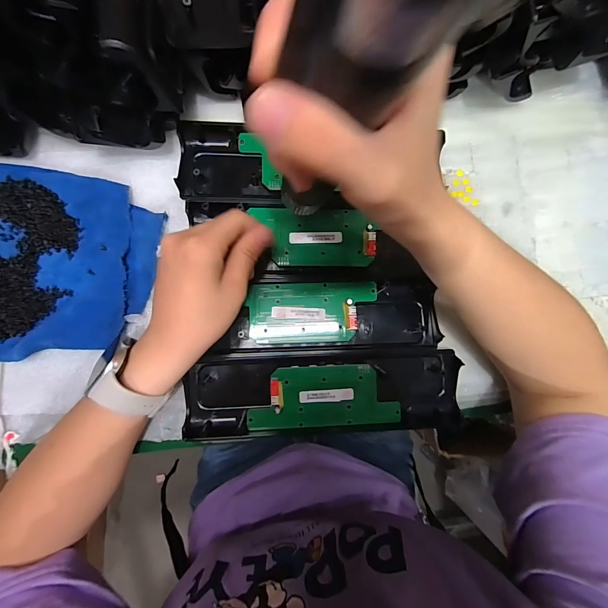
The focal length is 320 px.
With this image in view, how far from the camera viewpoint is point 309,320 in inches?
11.53

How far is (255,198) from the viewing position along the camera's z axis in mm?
305

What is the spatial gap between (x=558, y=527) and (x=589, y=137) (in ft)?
1.182

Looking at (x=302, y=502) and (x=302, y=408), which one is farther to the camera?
(x=302, y=502)

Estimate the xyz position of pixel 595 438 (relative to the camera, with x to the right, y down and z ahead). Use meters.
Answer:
(0.194, 0.090, 0.214)

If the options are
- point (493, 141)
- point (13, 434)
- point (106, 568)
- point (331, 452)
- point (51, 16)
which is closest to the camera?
point (51, 16)

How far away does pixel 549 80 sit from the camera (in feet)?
1.079

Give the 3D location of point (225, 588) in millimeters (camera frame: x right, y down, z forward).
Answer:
(-59, 214, 242)

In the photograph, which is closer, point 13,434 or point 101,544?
point 13,434

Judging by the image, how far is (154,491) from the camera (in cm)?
103.1

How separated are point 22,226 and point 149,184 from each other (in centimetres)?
11.7

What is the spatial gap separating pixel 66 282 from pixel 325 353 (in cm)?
24.5

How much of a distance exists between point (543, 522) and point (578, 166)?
32.7 centimetres

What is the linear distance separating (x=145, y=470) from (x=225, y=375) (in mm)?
994

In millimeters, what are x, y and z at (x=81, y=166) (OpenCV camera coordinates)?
(-207, -128, 299)

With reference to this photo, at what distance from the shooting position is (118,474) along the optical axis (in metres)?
0.262

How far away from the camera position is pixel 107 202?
0.296 meters

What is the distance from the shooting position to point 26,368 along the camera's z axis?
28.5 centimetres

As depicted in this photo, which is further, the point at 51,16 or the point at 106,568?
the point at 106,568

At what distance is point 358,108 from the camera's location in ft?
0.340

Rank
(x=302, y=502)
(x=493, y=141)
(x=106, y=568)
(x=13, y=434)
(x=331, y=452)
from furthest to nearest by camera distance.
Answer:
(x=106, y=568) > (x=331, y=452) > (x=302, y=502) > (x=493, y=141) > (x=13, y=434)

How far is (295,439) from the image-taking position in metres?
0.465
